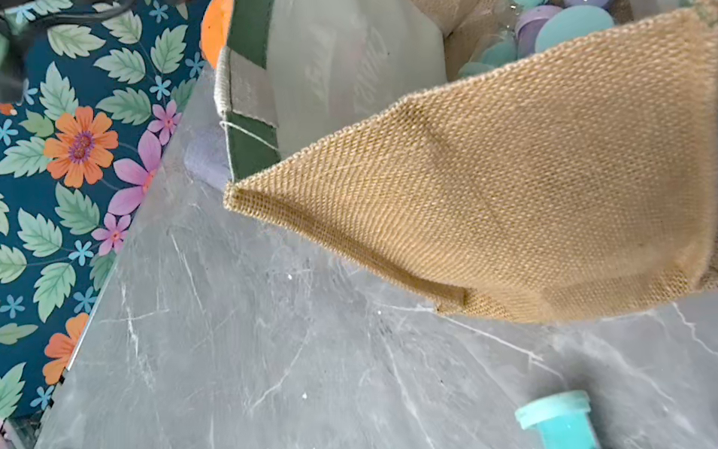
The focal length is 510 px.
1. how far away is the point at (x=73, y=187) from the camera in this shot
66 cm
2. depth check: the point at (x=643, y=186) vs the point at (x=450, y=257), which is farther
the point at (x=450, y=257)
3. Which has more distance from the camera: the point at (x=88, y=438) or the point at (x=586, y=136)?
the point at (x=88, y=438)
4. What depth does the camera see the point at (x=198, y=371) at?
51 cm
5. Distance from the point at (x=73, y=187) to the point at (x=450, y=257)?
60 cm
